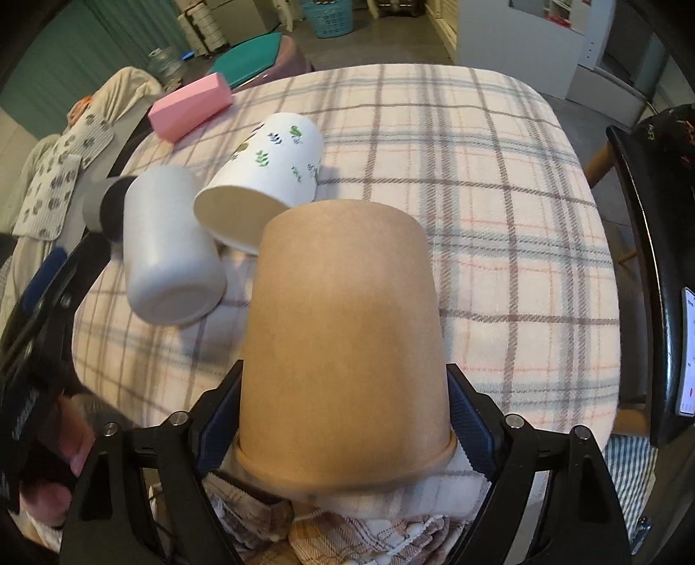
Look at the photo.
Need depth of the brown paper cup at (343, 356) from the camera. Measure in cm. Digits only. 7.6
Taking depth into account, what's the distance between the brown paper cup at (343, 356) and the point at (409, 157)? Measure in cm. Digits only. 16.2
what's the real distance the point at (229, 385) to the point at (378, 235)
Measure in cm. Digits only. 7.7
What's the distance from my viewpoint to the point at (229, 385)? Measure in cm. Digits only. 8.9
